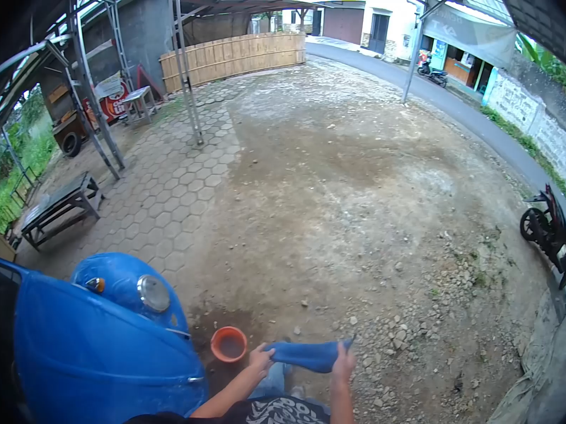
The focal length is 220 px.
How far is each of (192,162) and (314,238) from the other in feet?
5.745

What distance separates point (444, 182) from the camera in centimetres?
226.0

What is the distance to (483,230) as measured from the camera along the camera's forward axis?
1.705 metres

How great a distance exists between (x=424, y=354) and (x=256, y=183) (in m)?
2.256

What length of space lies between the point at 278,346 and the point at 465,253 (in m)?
2.113

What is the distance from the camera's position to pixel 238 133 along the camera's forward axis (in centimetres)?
284.8

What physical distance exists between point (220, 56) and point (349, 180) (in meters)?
3.980

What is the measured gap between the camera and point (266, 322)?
1.413 metres

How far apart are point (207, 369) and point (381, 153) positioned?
3.003m

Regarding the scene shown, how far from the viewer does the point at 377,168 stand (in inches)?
93.64

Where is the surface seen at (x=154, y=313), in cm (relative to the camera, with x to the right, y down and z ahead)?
(-71.7, 54.5, 94.7)

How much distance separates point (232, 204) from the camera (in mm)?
2115

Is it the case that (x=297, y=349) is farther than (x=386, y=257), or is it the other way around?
(x=386, y=257)

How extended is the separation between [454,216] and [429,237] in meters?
0.548

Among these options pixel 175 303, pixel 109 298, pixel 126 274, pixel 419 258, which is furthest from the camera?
pixel 419 258

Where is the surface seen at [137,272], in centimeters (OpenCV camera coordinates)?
(-86.0, 34.0, 103.0)

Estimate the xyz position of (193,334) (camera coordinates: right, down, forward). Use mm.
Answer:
(-694, 919, 1359)

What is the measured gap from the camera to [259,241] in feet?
6.088

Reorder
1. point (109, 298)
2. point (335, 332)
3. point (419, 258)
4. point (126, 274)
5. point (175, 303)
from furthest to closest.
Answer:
1. point (419, 258)
2. point (335, 332)
3. point (175, 303)
4. point (126, 274)
5. point (109, 298)

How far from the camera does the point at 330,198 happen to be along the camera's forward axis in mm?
2070

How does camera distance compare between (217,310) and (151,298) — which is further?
(217,310)

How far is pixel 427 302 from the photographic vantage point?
137.2 centimetres
